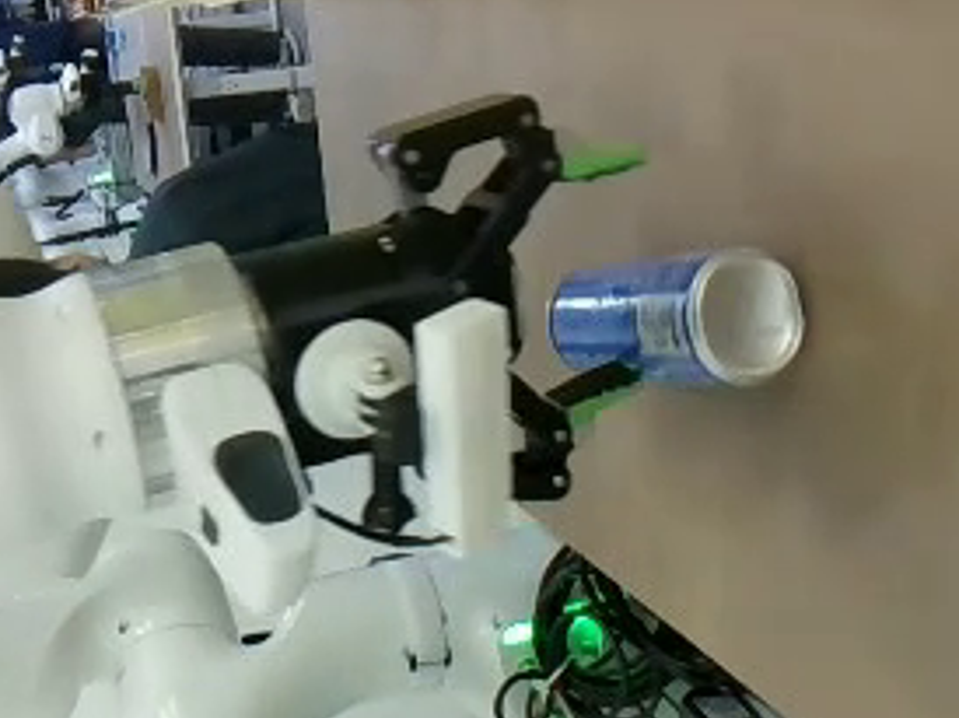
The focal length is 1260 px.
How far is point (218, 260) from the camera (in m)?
0.417
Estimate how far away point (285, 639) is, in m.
0.964
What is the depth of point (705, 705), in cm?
81.2
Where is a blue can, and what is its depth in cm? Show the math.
Position in the image: (701, 320)
Endpoints: (677, 257), (677, 383)
Apparent span = 383 - 257 = 126 px
Physical span ~ 4.8 cm
Depth = focal length * physical span / apparent span = 1260 * 4.8 / 126 = 48.0 cm
